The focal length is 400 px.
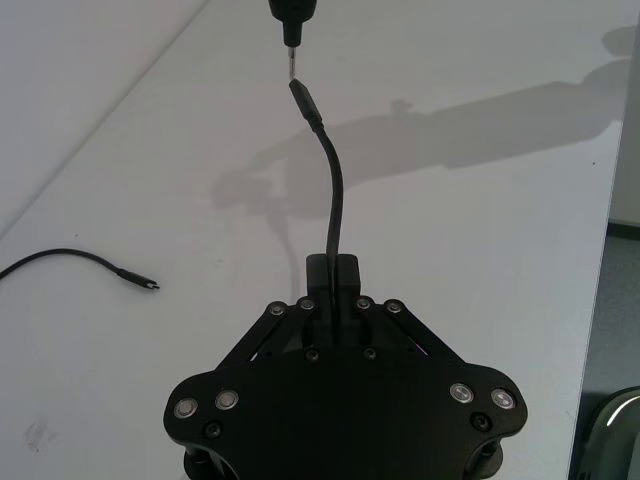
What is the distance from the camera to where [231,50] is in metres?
0.528

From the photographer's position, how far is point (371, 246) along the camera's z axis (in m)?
0.293

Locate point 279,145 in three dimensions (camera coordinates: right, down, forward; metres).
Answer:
(-0.039, -0.096, 0.391)

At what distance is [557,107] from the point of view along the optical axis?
33.3cm

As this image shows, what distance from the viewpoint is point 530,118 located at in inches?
13.04

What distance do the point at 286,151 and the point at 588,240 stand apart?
25.9 cm

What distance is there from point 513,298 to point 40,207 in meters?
0.438

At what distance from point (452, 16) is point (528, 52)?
0.372 feet

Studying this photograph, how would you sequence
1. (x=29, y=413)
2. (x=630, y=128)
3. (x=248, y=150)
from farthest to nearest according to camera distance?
(x=630, y=128) → (x=248, y=150) → (x=29, y=413)

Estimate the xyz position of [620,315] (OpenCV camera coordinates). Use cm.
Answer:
(77.2, 18.9, 99.7)

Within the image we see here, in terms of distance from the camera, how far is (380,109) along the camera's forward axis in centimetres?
38.4

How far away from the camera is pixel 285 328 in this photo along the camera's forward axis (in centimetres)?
14.5

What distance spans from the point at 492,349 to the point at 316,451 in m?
0.173

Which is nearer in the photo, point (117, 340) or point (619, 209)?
point (117, 340)

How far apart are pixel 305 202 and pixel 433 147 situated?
0.119 meters

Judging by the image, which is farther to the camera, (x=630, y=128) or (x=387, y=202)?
(x=630, y=128)

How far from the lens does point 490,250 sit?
270mm

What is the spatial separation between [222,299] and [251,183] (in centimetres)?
12.0

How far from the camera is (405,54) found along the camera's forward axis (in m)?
0.430

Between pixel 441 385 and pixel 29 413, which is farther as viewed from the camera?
pixel 29 413

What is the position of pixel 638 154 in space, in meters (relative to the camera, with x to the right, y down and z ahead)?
(0.763, -0.208, 0.930)

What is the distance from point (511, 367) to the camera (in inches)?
8.81

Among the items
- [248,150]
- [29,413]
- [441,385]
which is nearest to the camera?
[441,385]
